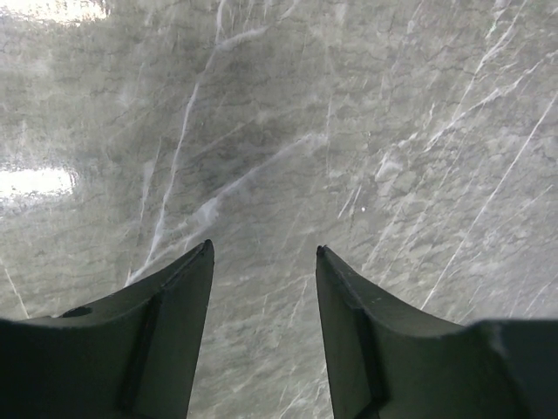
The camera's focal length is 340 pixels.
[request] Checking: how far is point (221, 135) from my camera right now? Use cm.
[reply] 19.8 centimeters
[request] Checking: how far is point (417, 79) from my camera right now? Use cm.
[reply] 23.7 centimeters
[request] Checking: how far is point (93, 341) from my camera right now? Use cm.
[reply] 5.5 centimeters
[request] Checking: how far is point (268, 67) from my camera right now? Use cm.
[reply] 19.4 centimeters
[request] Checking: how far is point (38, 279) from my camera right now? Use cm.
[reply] 19.0 centimeters
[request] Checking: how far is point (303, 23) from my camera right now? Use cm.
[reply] 19.2 centimeters
